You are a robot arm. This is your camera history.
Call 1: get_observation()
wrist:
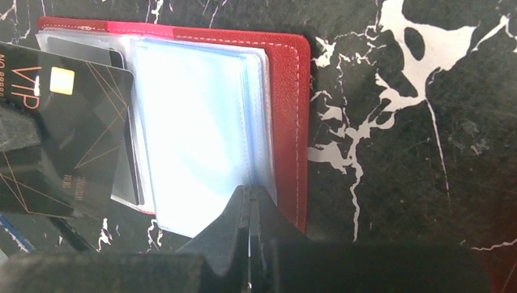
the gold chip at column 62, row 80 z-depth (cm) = 14.6
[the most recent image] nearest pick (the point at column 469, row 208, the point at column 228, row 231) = point at column 228, row 231
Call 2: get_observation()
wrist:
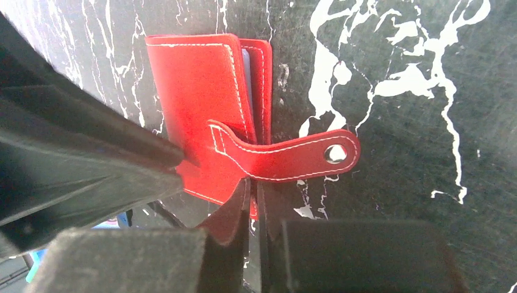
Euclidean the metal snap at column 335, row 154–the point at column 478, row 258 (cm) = 6.4
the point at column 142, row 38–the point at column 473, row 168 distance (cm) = 20.6
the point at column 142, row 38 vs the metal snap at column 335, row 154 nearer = metal snap at column 335, row 154
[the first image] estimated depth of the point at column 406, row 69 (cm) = 10.9
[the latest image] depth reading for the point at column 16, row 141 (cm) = 9.4
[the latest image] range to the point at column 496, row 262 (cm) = 9.4
